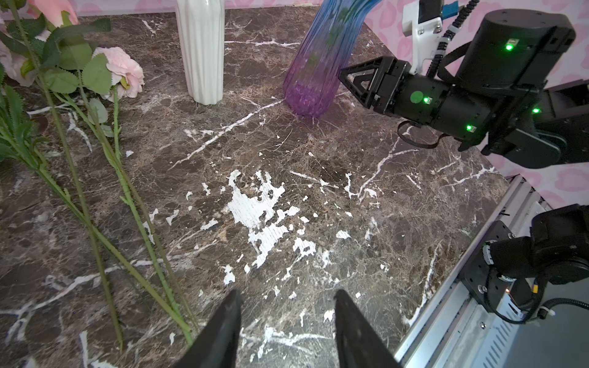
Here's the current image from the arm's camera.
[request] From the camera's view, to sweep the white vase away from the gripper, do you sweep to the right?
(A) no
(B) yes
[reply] (A)
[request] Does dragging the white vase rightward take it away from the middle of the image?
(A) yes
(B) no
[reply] (B)
